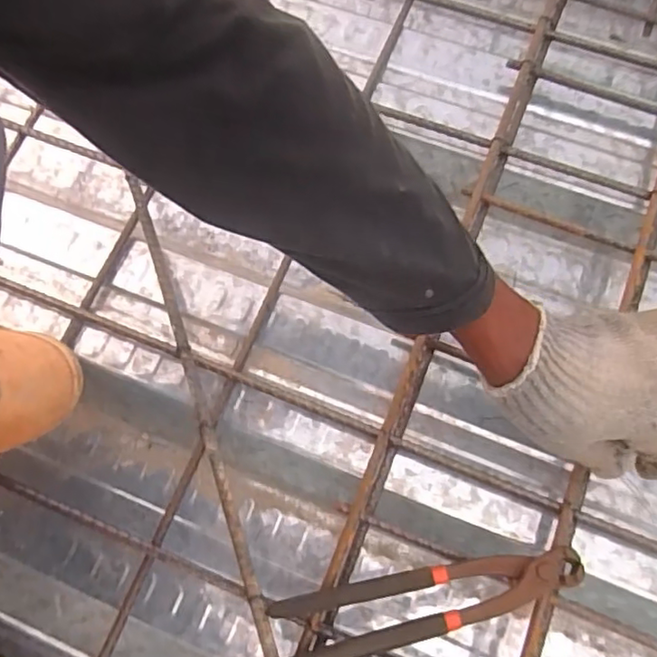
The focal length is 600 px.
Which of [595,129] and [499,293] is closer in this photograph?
[499,293]

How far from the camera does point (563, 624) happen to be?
1.603 ft

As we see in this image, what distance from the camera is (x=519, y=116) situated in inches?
23.23

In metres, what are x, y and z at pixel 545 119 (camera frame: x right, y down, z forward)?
(0.209, -0.201, 0.588)

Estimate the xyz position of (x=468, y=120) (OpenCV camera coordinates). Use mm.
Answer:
(135, -200, 586)

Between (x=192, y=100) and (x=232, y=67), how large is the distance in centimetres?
2.4

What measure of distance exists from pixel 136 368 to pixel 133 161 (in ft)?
0.910

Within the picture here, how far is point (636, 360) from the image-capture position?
0.369m

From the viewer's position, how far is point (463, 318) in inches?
13.75

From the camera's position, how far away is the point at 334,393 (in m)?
0.506

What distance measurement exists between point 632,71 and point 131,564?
71.4cm

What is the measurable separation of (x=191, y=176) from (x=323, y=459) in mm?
278

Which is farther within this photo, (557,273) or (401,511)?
(557,273)

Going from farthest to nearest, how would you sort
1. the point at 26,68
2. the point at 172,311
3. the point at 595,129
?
the point at 595,129 → the point at 172,311 → the point at 26,68

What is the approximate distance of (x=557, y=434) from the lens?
37.9 cm

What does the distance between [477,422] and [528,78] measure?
0.335 metres

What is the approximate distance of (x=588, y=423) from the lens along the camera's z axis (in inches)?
14.44

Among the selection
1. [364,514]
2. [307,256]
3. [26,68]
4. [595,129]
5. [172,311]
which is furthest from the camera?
[595,129]

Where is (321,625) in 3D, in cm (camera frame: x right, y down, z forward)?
(-0.5, 21.7, 43.2)

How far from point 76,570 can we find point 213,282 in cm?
27.4

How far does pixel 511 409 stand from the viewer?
1.241ft

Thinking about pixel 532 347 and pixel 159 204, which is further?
pixel 159 204

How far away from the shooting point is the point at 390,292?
1.153ft
